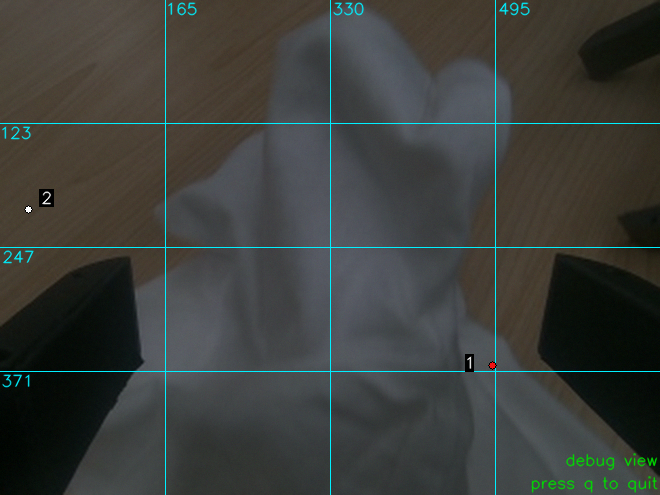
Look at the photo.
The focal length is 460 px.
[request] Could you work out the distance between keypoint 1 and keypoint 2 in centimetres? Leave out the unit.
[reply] 20
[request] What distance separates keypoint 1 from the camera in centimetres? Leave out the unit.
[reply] 17
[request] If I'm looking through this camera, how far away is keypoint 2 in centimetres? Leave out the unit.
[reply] 19
